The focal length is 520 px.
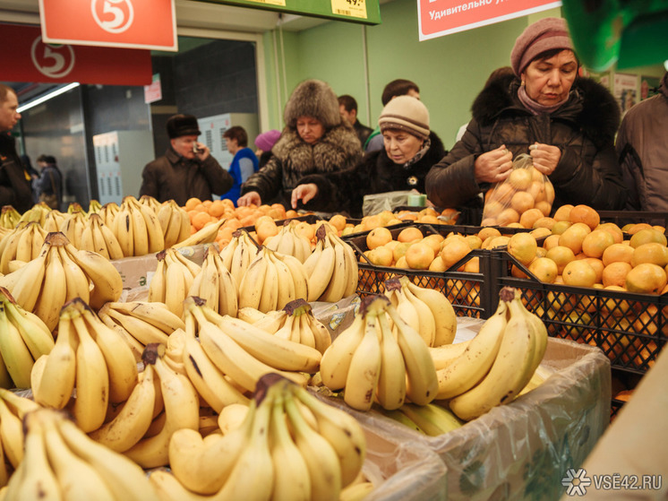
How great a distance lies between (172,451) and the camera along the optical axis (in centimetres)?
85

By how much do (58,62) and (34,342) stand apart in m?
4.68

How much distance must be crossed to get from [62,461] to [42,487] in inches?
1.4

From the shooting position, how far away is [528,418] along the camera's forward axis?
39.7 inches

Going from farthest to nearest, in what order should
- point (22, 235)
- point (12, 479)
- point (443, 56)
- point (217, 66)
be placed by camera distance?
point (217, 66) → point (443, 56) → point (22, 235) → point (12, 479)

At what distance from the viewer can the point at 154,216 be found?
2377mm

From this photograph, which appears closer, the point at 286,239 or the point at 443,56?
the point at 286,239

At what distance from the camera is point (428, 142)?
3.74 metres

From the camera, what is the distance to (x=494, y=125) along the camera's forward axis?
265 cm

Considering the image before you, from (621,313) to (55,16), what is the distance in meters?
3.62

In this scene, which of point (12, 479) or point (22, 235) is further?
point (22, 235)

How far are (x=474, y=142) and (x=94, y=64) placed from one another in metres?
3.96

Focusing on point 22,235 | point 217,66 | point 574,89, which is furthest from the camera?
point 217,66

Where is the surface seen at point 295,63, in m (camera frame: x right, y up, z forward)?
(-0.58, 2.80, 7.80)

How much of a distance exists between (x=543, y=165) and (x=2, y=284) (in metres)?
2.11

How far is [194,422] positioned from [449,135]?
5985 mm

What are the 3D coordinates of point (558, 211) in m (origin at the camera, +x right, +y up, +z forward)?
(0.90, 0.15, 2.08)

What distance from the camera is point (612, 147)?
258cm

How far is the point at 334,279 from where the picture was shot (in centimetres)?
178

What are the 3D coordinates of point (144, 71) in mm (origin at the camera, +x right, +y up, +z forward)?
(-1878, 1776, 5160)

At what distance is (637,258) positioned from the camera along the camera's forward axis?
1459 mm

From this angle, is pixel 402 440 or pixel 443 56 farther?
pixel 443 56

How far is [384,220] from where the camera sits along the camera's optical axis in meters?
2.53
